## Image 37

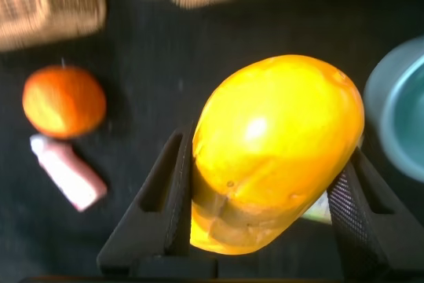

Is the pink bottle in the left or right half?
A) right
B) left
B)
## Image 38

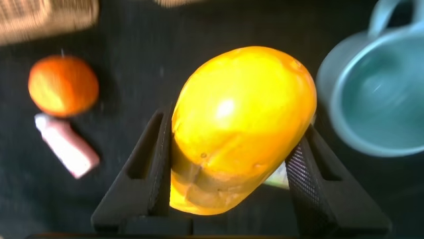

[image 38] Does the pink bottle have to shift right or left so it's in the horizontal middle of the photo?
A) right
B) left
A)
